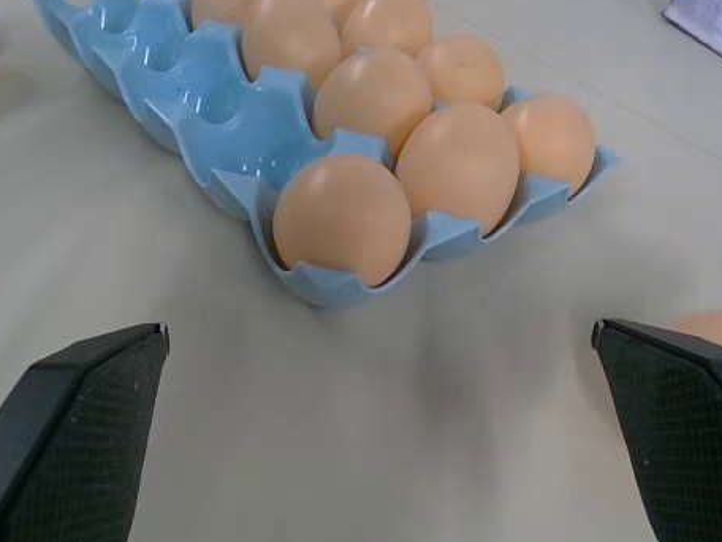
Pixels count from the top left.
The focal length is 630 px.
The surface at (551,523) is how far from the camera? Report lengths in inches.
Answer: 6
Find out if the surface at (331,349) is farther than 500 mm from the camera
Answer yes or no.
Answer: No.
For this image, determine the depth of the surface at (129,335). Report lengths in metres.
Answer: 0.09
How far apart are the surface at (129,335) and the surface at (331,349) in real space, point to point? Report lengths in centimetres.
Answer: 10
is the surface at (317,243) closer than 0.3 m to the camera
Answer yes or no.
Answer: Yes.
